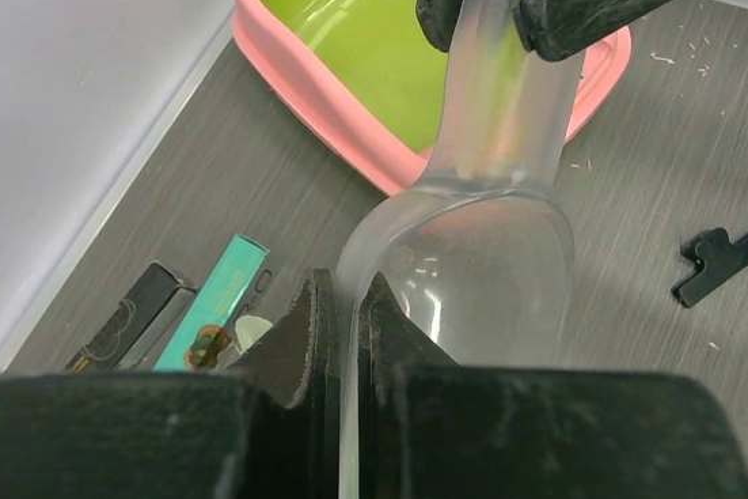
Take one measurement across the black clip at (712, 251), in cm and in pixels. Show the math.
Physical span ≈ 4.6 cm
Edge pixels: (699, 234), (731, 277)
Span in pixels = √((731 - 699)² + (277 - 234)²) = 54 px
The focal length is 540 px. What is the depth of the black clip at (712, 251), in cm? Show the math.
Distance from the camera = focal length · physical span / span in pixels = 540 · 4.6 / 54 = 46.0 cm
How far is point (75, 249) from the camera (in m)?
0.608
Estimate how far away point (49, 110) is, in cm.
53.8
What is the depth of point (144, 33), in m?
0.601
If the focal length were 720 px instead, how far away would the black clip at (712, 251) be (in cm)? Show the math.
Distance from the camera = focal length · physical span / span in pixels = 720 · 4.6 / 54 = 61.3 cm
